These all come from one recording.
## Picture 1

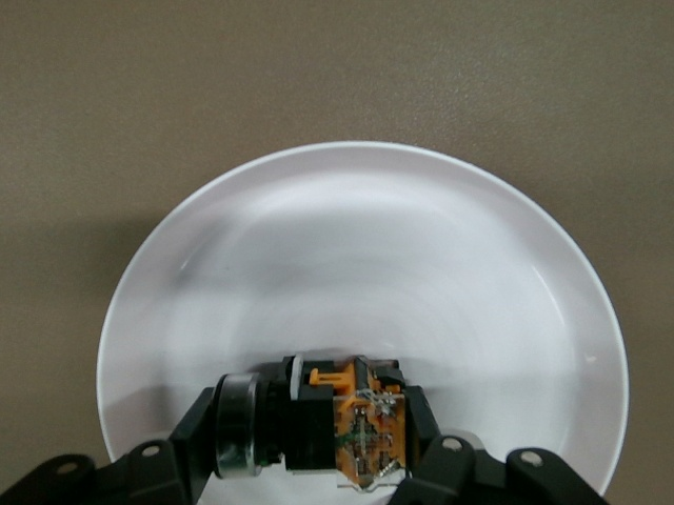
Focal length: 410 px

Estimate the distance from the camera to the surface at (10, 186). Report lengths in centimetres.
15.3 cm from the camera.
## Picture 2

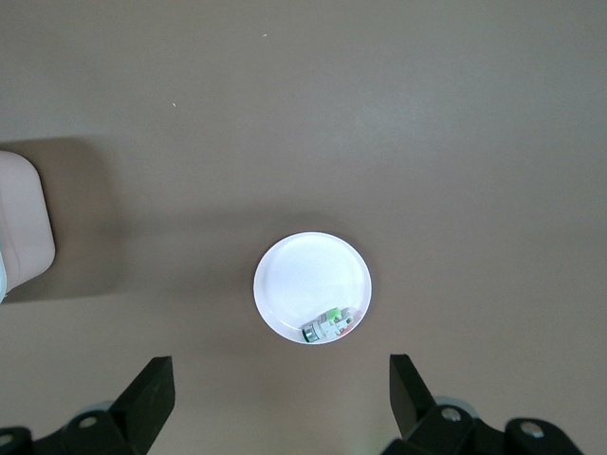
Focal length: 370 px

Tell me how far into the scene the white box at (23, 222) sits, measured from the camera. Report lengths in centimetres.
Around 51.8 cm.
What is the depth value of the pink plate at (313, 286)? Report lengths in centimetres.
Roughly 58.8 cm.
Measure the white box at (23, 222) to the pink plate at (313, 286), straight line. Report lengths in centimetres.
~43.3 cm
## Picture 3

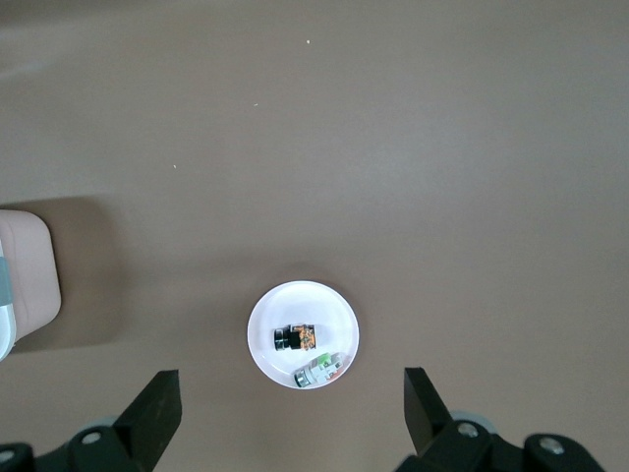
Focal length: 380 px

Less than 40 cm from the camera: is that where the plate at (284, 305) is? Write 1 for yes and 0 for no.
0
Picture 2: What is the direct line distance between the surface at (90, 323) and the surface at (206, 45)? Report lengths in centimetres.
About 48.8 cm, straight-line.
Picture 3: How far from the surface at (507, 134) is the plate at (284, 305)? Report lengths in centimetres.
That's roughly 45.6 cm.
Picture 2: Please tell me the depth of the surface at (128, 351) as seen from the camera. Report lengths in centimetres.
Maybe 62.3 cm.
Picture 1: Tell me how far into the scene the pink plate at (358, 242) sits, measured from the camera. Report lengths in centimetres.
It's 14.6 cm away.
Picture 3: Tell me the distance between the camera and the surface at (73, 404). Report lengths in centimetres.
Depth: 67.0 cm.
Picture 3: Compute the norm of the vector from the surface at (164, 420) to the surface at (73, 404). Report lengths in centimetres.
About 69.6 cm.
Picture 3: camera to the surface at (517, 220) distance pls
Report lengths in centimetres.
Looks like 61.6 cm.
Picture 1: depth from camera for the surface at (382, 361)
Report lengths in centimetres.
It's 15.3 cm away.
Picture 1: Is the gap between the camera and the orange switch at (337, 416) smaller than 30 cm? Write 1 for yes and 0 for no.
1
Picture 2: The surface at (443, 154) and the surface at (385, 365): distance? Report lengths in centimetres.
Estimated: 35.5 cm.
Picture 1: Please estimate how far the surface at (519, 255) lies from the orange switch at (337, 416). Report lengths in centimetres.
They're about 8.2 cm apart.
